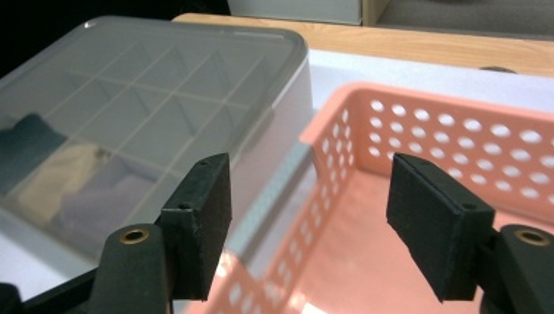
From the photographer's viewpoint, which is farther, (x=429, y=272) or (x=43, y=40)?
(x=43, y=40)

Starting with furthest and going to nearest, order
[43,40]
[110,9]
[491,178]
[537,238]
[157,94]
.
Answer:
[110,9] > [43,40] > [157,94] > [491,178] > [537,238]

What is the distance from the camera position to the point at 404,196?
9.1 cm

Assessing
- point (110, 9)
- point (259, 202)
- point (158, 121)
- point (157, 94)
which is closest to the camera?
point (259, 202)

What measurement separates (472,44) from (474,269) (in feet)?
1.31

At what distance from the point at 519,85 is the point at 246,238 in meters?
0.30

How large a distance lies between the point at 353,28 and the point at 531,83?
0.24m

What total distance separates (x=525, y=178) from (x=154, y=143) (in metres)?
0.27

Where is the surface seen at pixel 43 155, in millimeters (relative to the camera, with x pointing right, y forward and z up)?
(-207, 283, 1)

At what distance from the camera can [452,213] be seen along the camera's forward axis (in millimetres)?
71

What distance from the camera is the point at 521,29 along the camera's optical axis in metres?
1.26

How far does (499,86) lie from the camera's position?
30.1 centimetres

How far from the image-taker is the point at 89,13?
108.2 centimetres

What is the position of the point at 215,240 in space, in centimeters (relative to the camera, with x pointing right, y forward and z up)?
(-1.6, 8.4, -2.2)

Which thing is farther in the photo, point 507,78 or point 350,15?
point 350,15

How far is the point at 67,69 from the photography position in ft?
1.26

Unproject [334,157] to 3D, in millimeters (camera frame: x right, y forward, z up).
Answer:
(40, 222, 0)

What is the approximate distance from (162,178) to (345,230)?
0.14 m

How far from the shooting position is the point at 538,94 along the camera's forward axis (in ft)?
0.94

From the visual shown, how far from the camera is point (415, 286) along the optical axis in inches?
7.93

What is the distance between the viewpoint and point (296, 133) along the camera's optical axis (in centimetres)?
28.7

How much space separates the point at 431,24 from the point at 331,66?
131.6 centimetres

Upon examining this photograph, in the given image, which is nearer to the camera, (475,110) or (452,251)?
(452,251)
